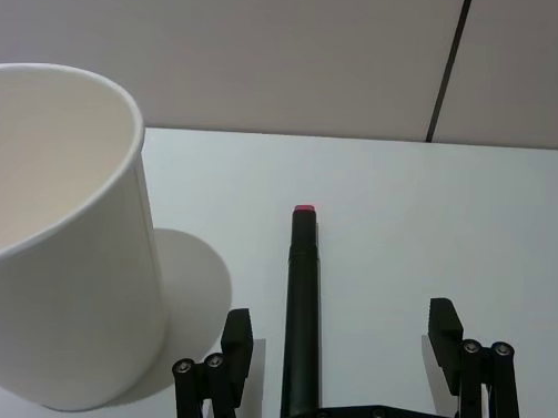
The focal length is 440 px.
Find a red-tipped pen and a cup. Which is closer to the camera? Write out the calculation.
Red-tipped pen: pixel (301, 322), depth ≈ 19.8 cm
Cup: pixel (56, 255), depth ≈ 11.2 cm
Compare the depths: 11.2 < 19.8
Closer to the camera: cup
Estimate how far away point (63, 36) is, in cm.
26.7
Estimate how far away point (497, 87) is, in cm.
29.0
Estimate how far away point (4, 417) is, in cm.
18.2
